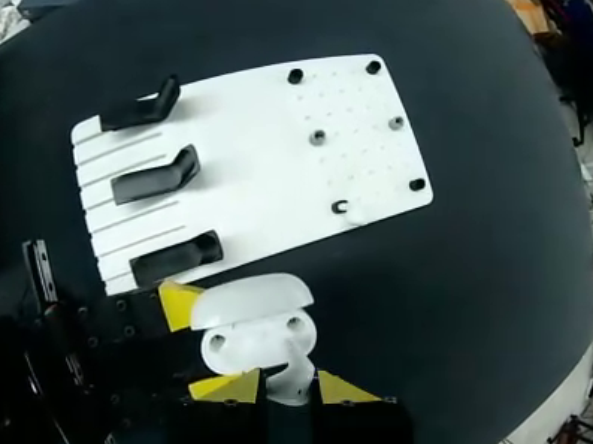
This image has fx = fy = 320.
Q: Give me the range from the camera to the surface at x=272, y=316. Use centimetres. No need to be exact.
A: Around 11 cm.
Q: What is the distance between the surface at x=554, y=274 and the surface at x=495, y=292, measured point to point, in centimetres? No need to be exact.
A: Around 15 cm.
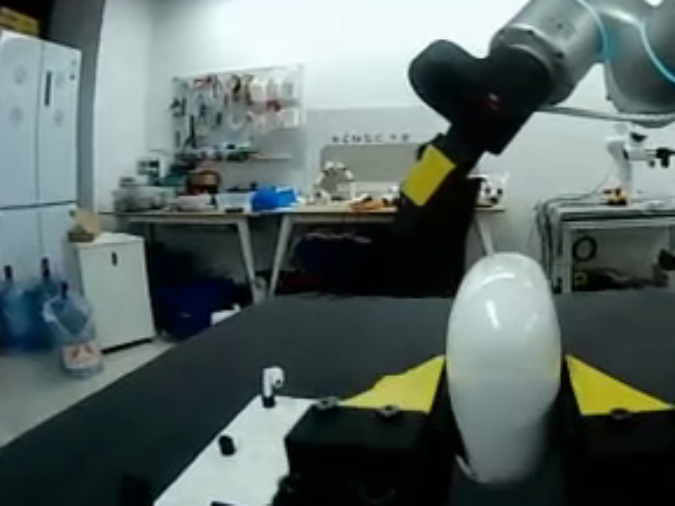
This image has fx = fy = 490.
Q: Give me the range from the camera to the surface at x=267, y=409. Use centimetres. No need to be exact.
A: Around 40 cm.
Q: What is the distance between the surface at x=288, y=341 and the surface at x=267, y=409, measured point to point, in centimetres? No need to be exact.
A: Around 20 cm.
